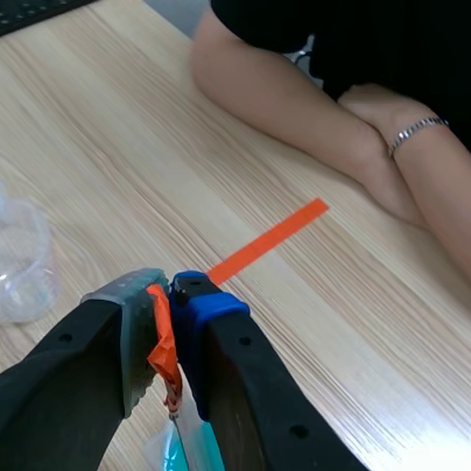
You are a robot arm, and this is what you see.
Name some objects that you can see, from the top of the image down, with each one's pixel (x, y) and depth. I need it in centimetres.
- silver bracelet: [429, 121], 46.3 cm
- orange strip: [253, 251], 48.5 cm

